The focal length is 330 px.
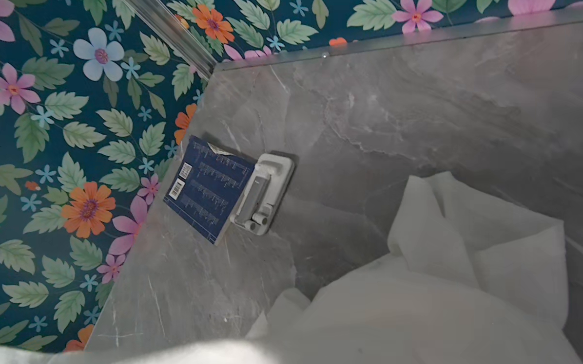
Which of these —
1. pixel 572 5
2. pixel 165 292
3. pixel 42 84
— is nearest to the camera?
pixel 572 5

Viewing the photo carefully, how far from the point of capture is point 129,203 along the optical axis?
688mm

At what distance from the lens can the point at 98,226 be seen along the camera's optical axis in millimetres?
646

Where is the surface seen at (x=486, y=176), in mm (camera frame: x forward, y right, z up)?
(326, 187, 3)

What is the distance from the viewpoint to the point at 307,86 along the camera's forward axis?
52.7 centimetres

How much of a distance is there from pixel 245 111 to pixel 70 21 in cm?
34.1

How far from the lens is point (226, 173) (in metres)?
0.529

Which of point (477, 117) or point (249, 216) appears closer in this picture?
point (477, 117)

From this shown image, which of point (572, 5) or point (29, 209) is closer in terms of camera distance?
point (572, 5)

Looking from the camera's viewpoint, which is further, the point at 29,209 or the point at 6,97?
the point at 29,209

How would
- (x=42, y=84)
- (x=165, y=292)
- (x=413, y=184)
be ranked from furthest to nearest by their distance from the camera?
(x=42, y=84) > (x=165, y=292) > (x=413, y=184)

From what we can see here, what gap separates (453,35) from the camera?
43.0 centimetres

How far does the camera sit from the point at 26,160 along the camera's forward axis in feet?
1.791

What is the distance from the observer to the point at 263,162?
483mm

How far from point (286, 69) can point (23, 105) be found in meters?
0.447

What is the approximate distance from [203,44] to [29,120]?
361mm

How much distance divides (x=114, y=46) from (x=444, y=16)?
57.3 cm

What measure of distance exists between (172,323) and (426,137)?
0.422 m

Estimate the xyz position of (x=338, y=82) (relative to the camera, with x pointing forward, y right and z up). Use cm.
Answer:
(49.3, 6.8, 13.5)

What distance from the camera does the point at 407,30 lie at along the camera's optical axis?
48.0cm

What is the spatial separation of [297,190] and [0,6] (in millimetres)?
533

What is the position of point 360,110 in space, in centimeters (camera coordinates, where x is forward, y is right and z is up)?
(44.6, 9.2, 8.7)

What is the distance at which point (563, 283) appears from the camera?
0.254m
